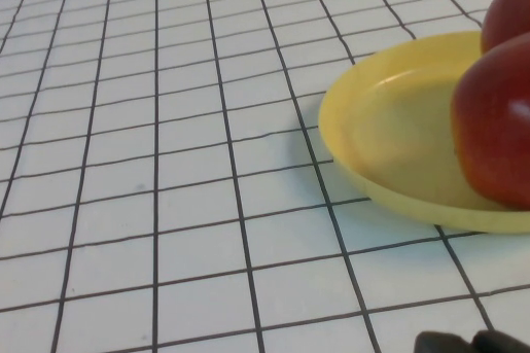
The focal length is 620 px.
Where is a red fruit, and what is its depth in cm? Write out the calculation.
Position in the image: (504, 99)
Edge pixels: (503, 44), (503, 203)
Apparent span = 203 - 44 = 159 px
Actual span: about 7.2 cm
Depth = focal length * actual span / apparent span = 620 * 7.2 / 159 = 28.1 cm
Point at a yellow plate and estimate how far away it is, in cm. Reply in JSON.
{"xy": [385, 114], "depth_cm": 39.2}
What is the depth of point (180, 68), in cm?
49.1
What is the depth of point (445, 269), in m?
0.296
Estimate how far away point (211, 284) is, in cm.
31.2
